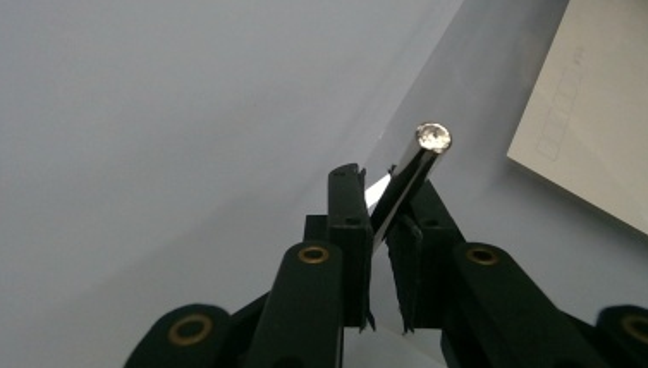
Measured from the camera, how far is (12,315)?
0.405 feet

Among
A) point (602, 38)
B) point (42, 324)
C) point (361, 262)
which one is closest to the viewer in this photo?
point (361, 262)

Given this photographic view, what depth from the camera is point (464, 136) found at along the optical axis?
17.5cm

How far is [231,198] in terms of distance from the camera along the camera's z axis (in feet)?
0.494

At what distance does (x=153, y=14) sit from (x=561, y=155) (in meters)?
0.226

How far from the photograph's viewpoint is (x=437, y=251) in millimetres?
77

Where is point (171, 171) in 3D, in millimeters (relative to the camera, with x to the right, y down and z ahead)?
(-63, -5, 155)

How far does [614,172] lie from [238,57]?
19.2cm

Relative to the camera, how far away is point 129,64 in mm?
186

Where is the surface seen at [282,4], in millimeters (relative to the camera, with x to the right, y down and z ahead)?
(-25, -108, 220)

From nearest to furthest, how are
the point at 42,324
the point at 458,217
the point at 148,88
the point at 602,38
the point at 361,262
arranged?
the point at 361,262 < the point at 42,324 < the point at 458,217 < the point at 148,88 < the point at 602,38

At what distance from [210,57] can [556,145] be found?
0.583 feet

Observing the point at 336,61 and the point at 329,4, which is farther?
the point at 329,4

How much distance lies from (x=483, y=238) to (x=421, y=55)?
109 mm

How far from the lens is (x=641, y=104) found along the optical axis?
0.194 metres

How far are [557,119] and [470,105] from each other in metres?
0.045

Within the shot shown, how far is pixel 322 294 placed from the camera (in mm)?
63

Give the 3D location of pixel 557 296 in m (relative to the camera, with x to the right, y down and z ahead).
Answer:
(0.088, 0.042, 0.138)

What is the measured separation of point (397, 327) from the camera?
0.116m

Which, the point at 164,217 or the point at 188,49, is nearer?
the point at 164,217

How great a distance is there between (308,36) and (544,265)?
0.528 feet

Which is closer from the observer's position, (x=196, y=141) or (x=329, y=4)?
(x=196, y=141)

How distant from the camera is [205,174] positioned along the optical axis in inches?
6.13
